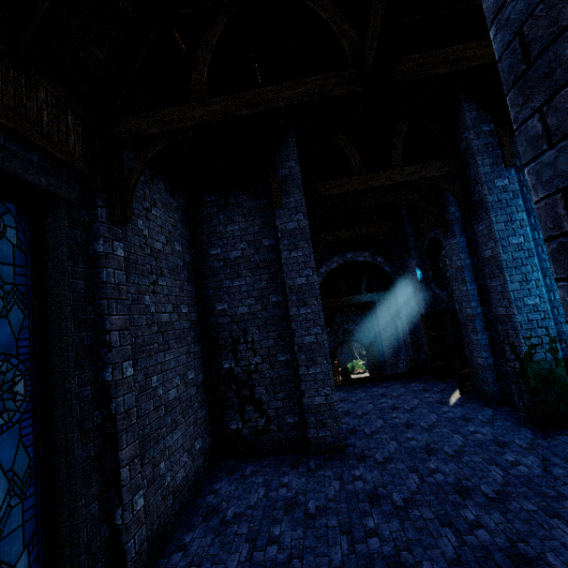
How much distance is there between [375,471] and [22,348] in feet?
21.1

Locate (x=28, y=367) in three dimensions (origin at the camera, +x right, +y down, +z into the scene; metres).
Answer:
(-3.11, 1.02, 3.65)

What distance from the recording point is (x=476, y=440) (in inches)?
271

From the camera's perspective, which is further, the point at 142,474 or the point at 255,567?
the point at 142,474

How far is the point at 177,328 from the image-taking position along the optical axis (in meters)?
6.75

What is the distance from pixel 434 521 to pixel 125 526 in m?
4.53

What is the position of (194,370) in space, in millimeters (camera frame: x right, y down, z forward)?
(-2178, 2095, 7303)

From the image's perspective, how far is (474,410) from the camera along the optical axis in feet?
28.4

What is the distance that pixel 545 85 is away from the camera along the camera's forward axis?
4.46 feet

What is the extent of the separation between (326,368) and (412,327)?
9.90 meters

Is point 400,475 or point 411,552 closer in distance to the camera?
point 411,552

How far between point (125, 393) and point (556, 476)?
7.41 m

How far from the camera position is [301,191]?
26.0ft

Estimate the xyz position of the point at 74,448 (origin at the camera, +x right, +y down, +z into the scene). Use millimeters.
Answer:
(-2595, 2030, 3728)

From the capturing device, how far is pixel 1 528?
3.12m

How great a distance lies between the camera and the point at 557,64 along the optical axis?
1.28 m

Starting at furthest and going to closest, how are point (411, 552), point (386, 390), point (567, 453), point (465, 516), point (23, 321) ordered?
point (386, 390), point (567, 453), point (465, 516), point (411, 552), point (23, 321)

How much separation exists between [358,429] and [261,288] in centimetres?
478

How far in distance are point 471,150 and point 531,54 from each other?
7.67 meters

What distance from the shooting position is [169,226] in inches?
279

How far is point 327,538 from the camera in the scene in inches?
182

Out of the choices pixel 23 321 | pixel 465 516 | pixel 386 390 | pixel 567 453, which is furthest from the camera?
pixel 386 390
